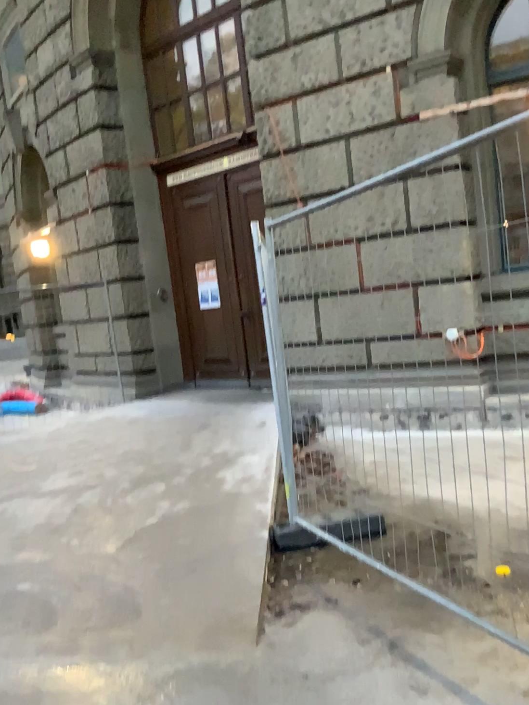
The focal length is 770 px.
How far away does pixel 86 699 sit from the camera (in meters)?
2.95

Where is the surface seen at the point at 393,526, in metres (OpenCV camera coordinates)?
(0.60, 0.81, 3.54)

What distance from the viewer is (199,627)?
3518 mm

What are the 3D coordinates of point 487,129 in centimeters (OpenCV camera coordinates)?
(74, -74, 253)

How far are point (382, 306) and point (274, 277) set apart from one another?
1.13 m

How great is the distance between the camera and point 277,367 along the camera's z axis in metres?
4.56

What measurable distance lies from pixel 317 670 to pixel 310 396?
1.60 meters

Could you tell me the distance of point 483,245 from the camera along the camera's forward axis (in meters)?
2.65

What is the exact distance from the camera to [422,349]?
10.2 ft

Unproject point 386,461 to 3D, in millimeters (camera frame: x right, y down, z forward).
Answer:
(564, 504, 3524)

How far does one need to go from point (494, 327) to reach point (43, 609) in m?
2.69

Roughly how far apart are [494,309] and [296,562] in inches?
89.4

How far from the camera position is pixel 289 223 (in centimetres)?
415

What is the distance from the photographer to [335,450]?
397cm

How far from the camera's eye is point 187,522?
194 inches

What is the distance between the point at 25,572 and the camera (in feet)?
14.6

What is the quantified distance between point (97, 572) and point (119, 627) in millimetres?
766

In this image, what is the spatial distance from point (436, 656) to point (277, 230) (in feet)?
7.66
